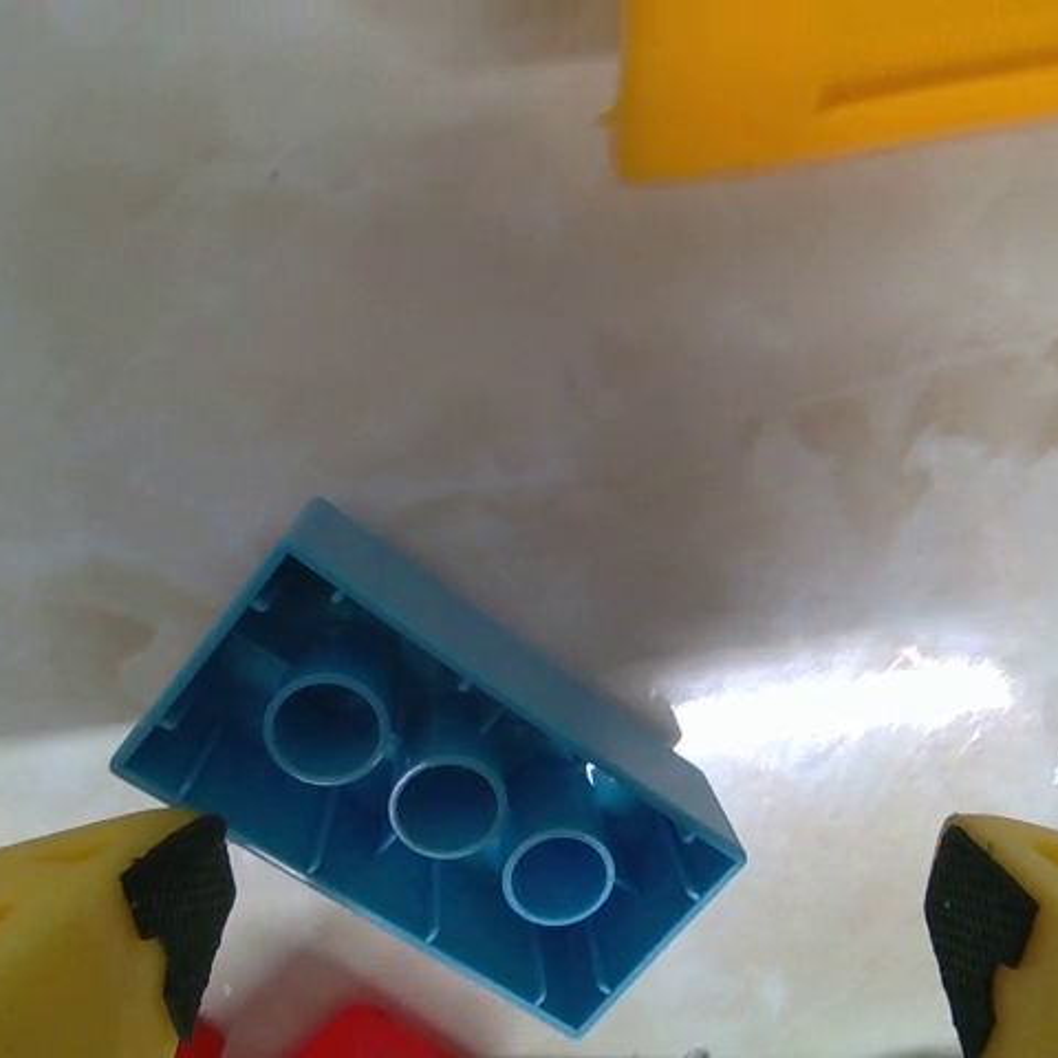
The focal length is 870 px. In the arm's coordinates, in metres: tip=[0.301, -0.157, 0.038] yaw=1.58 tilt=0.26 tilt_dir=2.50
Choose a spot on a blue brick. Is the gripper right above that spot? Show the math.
Blue brick: pixel (378, 739)
Spot straight below the gripper: (565, 820)
Gap right in the image ≈ -0.021 m
Gap up in the image ≈ 0.012 m
Image right, in the arm's axes = (cos(yaw), sin(yaw)) = (cos(1.58), sin(1.58)) = (-0.009, 1.000)
Image up, in the arm's axes = (-sin(yaw), cos(yaw)) = (-1.000, -0.009)
Move = gap right × image right + gap up × image up = -0.021 × (-0.009, 1.000) + 0.012 × (-1.000, -0.009) = (-0.012, -0.021) m
Target = tip + move = (0.301, -0.157) + (-0.012, -0.021) = (0.289, -0.178) m
Length of the move = √((-0.012)² + (-0.021)²) = 0.024 m
Lined up (within 0.02 m)? 0.024 ≥ 0.02, so no
